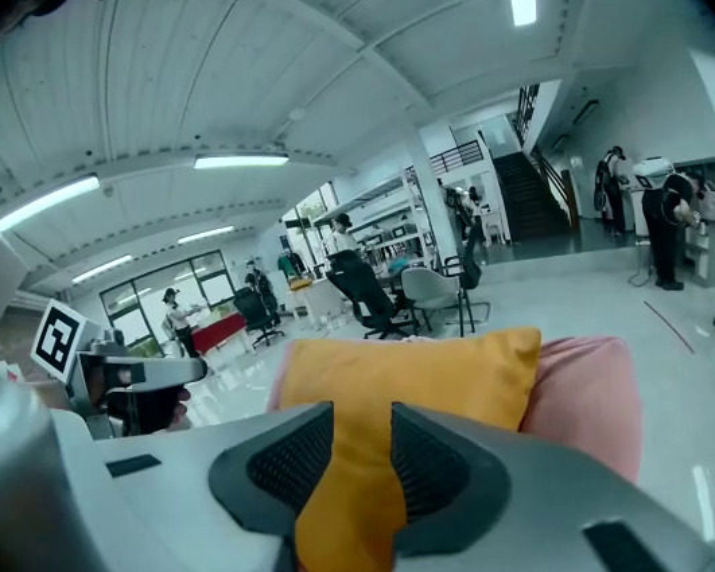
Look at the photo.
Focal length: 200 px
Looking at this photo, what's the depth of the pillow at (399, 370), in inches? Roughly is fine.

8 inches.

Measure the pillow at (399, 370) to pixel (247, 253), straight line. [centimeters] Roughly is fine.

583 centimeters.

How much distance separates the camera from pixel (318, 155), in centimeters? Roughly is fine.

325 centimeters.

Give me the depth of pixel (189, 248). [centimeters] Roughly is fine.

430 centimeters.

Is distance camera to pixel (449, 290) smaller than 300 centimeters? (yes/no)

Yes.

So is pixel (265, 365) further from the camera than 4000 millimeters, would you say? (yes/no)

No.

